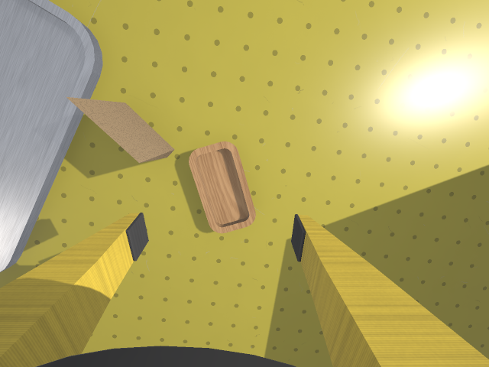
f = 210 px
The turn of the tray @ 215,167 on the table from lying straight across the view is 74 degrees.
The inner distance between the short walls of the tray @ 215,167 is 7.3 cm.
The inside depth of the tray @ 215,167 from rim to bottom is 0.8 cm.
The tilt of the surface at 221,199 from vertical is 90 degrees.
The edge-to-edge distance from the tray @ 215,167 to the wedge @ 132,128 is 1.8 cm.
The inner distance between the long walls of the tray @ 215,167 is 3.4 cm.
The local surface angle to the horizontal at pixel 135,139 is 80 degrees.
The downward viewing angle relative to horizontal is 79 degrees.
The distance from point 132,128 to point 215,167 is 7.6 cm.
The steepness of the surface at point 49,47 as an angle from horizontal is 0 degrees.
